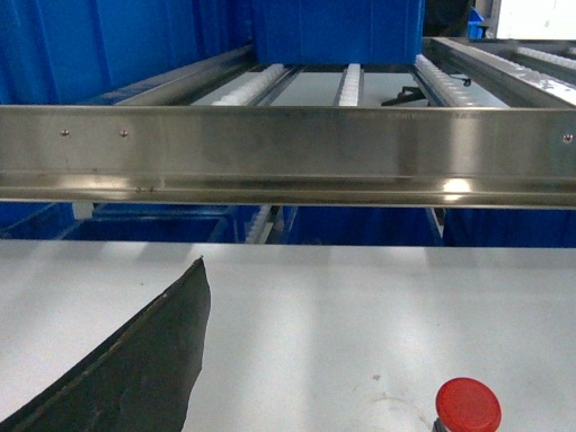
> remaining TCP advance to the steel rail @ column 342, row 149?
About 29.7 centimeters
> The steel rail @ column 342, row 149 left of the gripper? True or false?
True
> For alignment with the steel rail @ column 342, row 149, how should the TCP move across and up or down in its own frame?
1.6 centimeters to the left, 11.0 centimeters down
